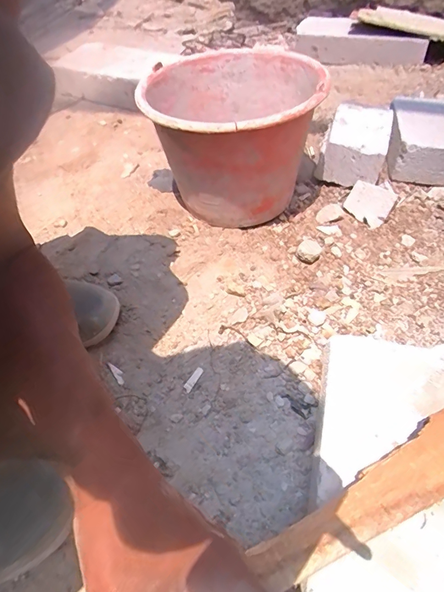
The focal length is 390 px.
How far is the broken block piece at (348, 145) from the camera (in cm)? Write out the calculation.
Endpoints: (366, 107), (343, 186)
Physical span ≈ 16.0 cm
Span in pixels = sqrt((366 - 343)^2 + (186 - 107)^2) = 82 px
Distance = focal length * physical span / span in pixels = 390 * 16.0 / 82 = 76.1 cm
